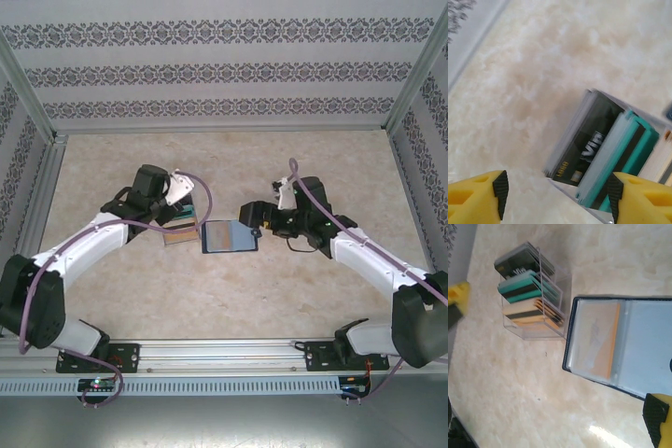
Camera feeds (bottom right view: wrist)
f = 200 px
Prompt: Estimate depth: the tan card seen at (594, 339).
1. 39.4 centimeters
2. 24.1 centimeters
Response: 2. 24.1 centimeters

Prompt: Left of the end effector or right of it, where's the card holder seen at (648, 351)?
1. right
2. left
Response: 1. right

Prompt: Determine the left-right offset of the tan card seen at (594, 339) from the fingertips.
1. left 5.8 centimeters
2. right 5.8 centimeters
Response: 2. right 5.8 centimeters

